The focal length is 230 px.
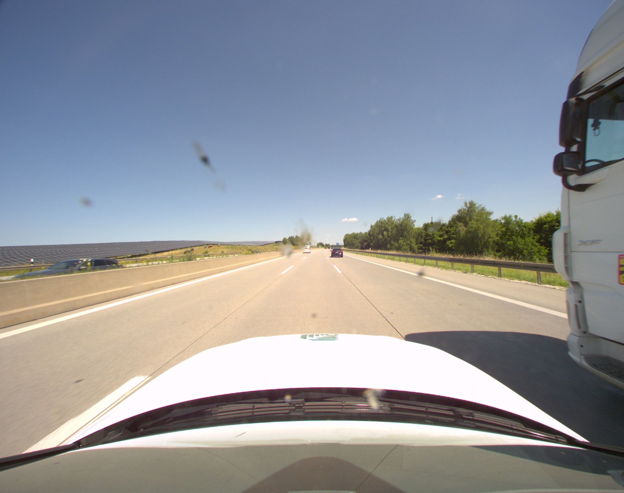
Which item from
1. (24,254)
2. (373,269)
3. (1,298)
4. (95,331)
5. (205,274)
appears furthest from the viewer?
(24,254)

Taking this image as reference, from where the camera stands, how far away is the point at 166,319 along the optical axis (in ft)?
16.6

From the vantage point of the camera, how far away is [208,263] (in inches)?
541

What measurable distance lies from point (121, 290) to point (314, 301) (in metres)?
6.28

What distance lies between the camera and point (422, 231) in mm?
64289

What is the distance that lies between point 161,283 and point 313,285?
616cm

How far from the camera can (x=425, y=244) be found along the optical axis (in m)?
63.7

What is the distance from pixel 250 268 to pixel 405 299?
13.5 meters

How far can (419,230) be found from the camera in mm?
64914

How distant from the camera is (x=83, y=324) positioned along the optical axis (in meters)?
4.88

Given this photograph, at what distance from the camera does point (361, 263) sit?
21.0 meters

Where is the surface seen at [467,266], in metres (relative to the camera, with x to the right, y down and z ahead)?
(9.70, 1.35, 14.97)

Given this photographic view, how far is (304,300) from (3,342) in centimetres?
561

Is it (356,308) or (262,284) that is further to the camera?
(262,284)

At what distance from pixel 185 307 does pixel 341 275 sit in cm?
780

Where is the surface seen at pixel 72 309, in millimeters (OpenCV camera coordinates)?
(-6274, 1629, 6013)

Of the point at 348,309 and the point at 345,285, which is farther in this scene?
the point at 345,285

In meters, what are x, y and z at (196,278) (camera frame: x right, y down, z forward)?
(-6.15, 1.70, 11.99)

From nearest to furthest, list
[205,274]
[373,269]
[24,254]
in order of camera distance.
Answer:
[205,274]
[373,269]
[24,254]

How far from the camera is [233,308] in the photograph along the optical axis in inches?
229

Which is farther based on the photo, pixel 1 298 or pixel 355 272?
pixel 355 272

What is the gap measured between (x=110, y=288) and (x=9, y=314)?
7.73ft

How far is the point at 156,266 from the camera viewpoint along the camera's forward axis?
371 inches
